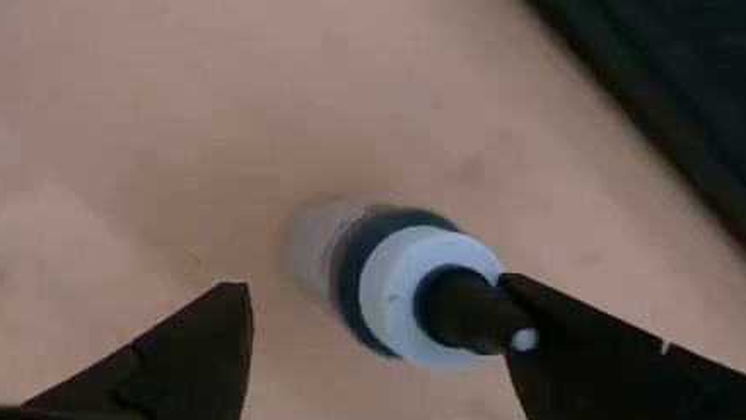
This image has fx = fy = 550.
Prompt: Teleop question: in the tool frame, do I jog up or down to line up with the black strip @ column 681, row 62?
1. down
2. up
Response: 2

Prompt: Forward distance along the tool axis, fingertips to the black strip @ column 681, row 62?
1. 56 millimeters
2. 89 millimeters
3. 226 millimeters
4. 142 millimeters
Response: 2

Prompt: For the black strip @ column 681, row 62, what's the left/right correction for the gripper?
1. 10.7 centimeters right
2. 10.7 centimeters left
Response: 1

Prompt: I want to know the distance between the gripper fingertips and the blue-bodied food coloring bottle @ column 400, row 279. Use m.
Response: 0.009 meters

